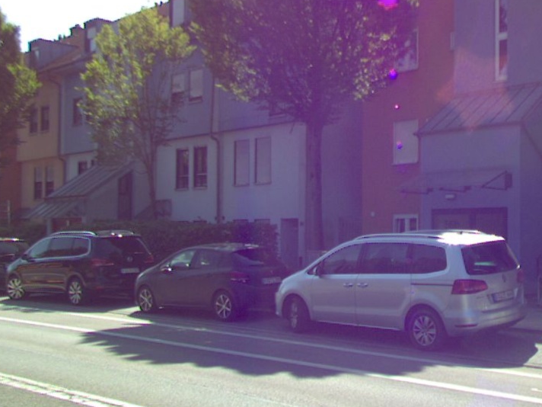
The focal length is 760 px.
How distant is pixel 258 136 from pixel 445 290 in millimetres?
15877

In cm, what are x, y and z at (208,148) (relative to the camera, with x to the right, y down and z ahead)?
(-211, -193, 2806)

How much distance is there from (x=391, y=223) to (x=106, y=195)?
38.2 feet

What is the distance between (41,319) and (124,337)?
4.25 m

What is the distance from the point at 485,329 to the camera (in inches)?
412

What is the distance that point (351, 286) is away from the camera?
12237mm

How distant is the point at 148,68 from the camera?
2573 centimetres

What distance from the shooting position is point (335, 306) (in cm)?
1262

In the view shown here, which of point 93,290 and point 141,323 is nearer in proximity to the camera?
point 141,323

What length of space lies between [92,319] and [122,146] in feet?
49.6

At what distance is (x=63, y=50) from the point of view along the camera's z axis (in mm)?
38424

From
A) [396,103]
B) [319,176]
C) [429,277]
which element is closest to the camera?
[429,277]

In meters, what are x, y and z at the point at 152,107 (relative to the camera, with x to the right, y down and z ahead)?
(-3.65, -2.96, 25.28)

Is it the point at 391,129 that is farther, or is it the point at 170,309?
the point at 391,129

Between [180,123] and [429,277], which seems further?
[180,123]

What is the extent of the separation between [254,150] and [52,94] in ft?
46.7

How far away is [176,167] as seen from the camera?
97.2 ft

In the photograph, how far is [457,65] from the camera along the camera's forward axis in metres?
20.8

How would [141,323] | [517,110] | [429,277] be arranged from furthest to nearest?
1. [517,110]
2. [141,323]
3. [429,277]

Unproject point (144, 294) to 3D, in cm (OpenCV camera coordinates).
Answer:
(-264, 190, 1696)

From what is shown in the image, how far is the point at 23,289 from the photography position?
20.5 meters

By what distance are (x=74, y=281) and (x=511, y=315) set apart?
1170 centimetres

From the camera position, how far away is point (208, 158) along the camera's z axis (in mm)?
32098
